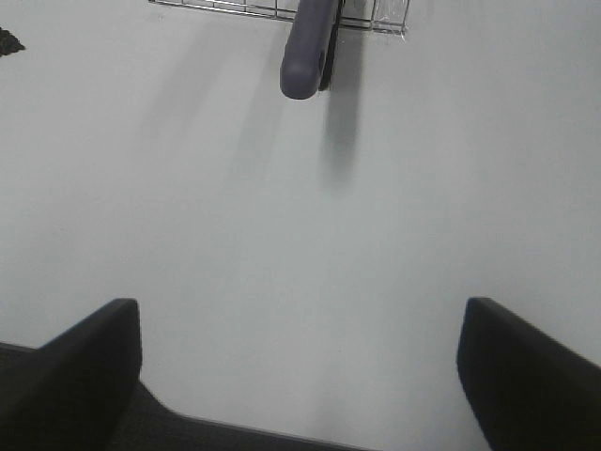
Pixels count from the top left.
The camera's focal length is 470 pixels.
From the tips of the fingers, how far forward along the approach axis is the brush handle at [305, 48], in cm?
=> Looks like 22.9 centimetres.
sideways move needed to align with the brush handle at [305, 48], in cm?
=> Looks like 0.8 centimetres to the right.
